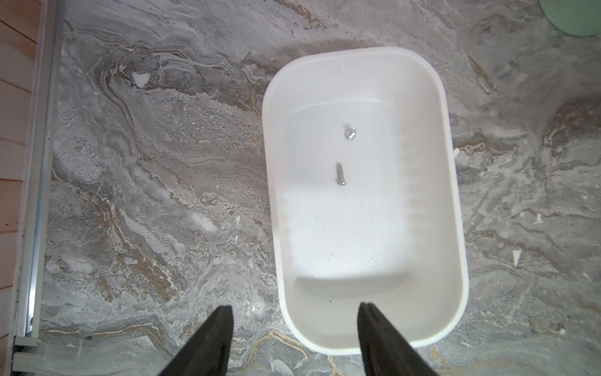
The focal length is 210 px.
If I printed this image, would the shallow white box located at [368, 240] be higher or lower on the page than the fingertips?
In the image, the shallow white box located at [368, 240] appears higher than the fingertips.
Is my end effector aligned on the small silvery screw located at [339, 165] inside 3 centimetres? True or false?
False
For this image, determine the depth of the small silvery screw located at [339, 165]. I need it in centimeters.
It's 24 centimetres away.
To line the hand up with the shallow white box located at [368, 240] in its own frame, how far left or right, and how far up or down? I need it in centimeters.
Go 8 centimetres right and 7 centimetres down.
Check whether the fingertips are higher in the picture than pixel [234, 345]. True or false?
True.
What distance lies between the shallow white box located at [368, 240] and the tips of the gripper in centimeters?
Looks like 16 centimetres.
